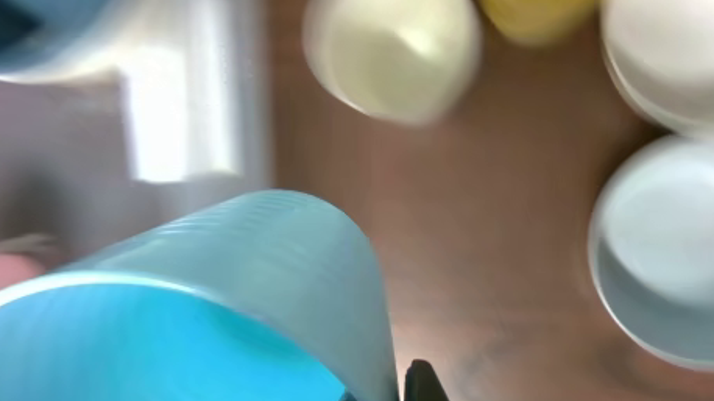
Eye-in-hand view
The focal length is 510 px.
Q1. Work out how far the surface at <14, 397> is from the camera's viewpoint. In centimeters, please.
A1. About 10 cm.

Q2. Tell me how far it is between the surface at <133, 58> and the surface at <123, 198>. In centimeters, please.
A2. My estimate is 10 cm.

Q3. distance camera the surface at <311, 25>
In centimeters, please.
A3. Around 34 cm.

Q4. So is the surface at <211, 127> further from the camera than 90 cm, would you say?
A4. no

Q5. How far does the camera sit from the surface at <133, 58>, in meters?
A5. Looks like 0.36 m.

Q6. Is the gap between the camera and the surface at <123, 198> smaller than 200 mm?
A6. no

